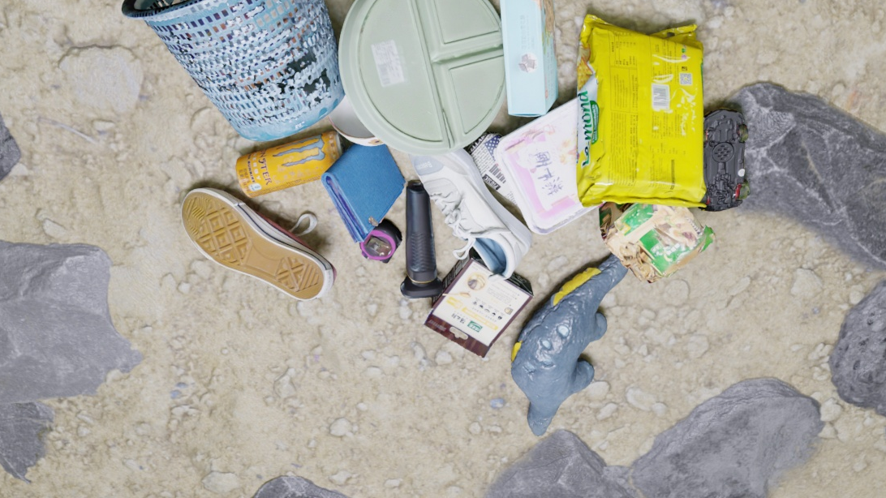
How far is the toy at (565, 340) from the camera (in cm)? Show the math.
Opposite edges: (627, 270), (518, 386)
Real size ≈ 24.0 cm
Apparent size = √((627 - 518)² + (386 - 270)²) = 159 px
Focal length ≈ 740 px
Depth = focal length × real size / apparent size = 740 × 24.0 / 159 = 111.7 cm
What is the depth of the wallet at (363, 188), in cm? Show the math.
Opposite edges: (345, 150), (382, 219)
Real size ≈ 10.2 cm
Apparent size = √((382 - 345)² + (219 - 150)²) = 78 px
Depth = focal length × real size / apparent size = 740 × 10.2 / 78 = 96.8 cm
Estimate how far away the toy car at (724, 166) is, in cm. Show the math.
Opposite edges: (728, 108), (724, 210)
Real size ≈ 13.8 cm
Apparent size = √((728 - 724)² + (210 - 108)²) = 102 px
Depth = focal length × real size / apparent size = 740 × 13.8 / 102 = 100.1 cm
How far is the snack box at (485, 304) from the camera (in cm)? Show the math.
Opposite edges: (515, 273), (469, 351)
Real size ≈ 13.3 cm
Apparent size = √((515 - 469)² + (351 - 273)²) = 91 px
Depth = focal length × real size / apparent size = 740 × 13.3 / 91 = 108.2 cm
